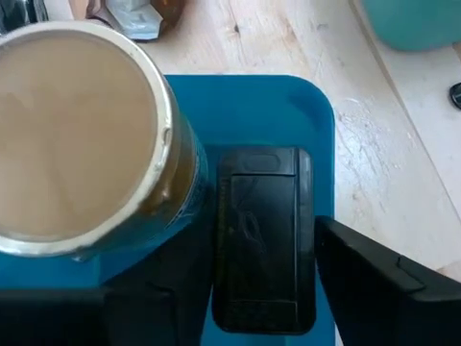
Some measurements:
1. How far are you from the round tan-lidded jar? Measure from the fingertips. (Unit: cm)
6.5 cm
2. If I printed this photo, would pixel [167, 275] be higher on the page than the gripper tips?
no
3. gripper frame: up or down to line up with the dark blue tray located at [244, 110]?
up
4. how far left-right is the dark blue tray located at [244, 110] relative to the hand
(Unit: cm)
left 0.7 cm
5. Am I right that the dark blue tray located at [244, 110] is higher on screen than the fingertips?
yes
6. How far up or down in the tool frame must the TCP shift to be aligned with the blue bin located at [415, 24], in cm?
up 7.2 cm
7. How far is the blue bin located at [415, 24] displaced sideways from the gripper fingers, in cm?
right 8.2 cm
